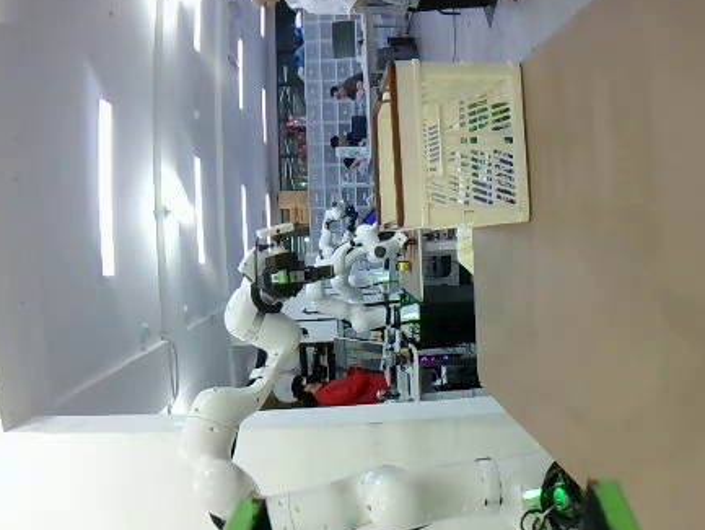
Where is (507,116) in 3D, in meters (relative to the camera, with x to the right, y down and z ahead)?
(0.219, -0.215, 0.814)

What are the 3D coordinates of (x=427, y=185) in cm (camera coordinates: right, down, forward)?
(10.4, -11.3, 82.2)

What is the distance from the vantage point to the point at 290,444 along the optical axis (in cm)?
149.7

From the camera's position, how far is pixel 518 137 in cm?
81.7

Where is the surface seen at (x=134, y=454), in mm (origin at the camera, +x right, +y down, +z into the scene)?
(-610, 512, 1514)

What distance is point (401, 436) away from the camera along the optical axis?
1.495 m

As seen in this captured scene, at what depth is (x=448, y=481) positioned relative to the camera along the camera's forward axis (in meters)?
1.040

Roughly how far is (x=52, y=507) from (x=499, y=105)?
1613mm

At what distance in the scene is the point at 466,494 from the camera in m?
1.029

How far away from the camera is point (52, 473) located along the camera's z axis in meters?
1.527

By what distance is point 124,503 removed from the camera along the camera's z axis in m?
1.501

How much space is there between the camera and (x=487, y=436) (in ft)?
4.882

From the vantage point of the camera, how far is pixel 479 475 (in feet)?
3.437
